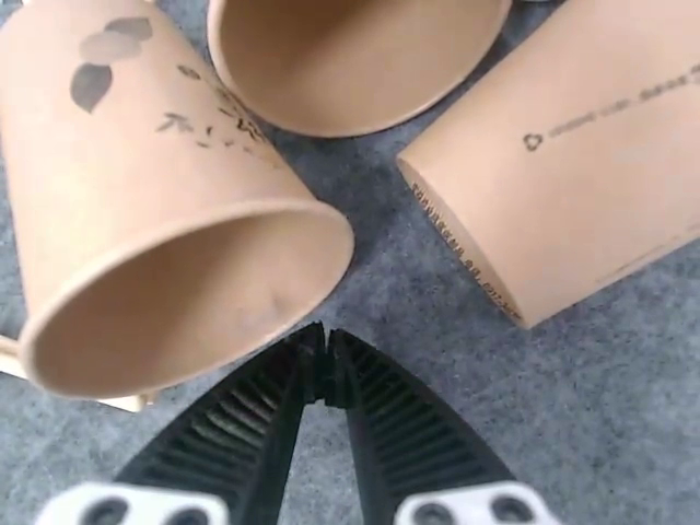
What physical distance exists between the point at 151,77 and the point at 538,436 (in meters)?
0.133

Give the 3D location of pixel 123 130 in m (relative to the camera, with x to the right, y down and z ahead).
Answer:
(-0.046, -0.025, 0.095)

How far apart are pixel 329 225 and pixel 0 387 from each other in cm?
12.2

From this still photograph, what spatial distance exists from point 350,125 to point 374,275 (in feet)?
0.158

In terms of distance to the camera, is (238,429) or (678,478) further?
(678,478)

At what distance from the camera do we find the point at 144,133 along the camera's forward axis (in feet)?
0.311

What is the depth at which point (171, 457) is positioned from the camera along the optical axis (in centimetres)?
8.3

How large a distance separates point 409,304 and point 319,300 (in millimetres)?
27

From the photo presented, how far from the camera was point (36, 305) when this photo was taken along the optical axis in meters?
0.083

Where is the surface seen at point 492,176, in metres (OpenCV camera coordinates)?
(0.027, -0.018, 0.100)

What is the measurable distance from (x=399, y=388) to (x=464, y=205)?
0.041 meters

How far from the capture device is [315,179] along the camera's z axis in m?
0.160

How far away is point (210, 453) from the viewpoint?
3.33 inches

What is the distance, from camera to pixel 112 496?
7.1 cm

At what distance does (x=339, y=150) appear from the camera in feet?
0.529

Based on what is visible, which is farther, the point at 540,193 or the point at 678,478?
the point at 678,478

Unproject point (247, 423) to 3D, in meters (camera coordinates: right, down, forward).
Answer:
(-0.021, 0.030, 0.092)

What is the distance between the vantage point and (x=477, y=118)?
0.106 m

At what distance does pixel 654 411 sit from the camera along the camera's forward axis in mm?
136

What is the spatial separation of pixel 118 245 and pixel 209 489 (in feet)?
0.135
